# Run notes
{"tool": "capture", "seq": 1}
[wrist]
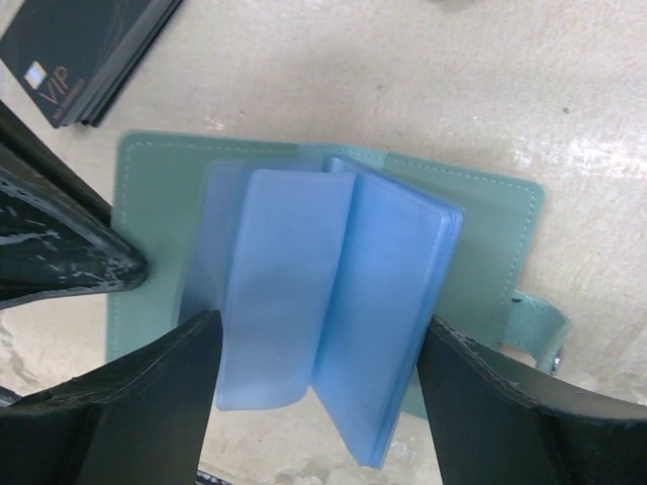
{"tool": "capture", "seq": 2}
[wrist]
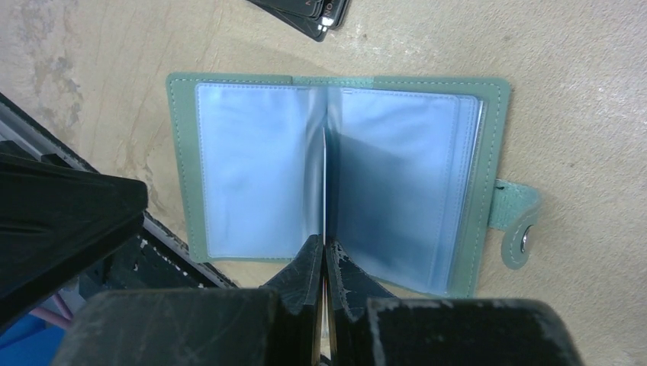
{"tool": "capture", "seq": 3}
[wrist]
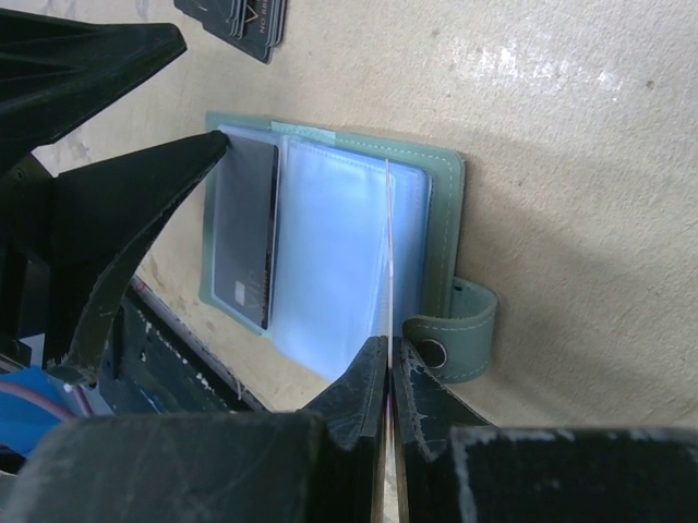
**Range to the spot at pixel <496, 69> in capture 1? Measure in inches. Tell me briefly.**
Around 6 inches.

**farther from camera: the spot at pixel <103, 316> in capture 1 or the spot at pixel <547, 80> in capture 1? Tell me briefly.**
The spot at pixel <103, 316> in capture 1 is deeper.

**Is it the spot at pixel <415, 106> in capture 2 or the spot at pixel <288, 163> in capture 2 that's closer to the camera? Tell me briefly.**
Closer: the spot at pixel <415, 106> in capture 2

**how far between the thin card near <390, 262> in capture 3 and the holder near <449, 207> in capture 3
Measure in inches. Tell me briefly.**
~1 inch

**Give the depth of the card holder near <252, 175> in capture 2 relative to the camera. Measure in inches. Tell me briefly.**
Looks like 7 inches.

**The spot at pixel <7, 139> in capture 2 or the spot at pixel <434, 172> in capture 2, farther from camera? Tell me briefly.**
The spot at pixel <7, 139> in capture 2 is farther.

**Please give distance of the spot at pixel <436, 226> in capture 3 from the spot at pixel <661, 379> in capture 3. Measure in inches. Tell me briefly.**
That's roughly 3 inches.

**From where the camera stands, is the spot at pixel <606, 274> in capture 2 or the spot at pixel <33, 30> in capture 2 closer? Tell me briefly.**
It's the spot at pixel <606, 274> in capture 2.

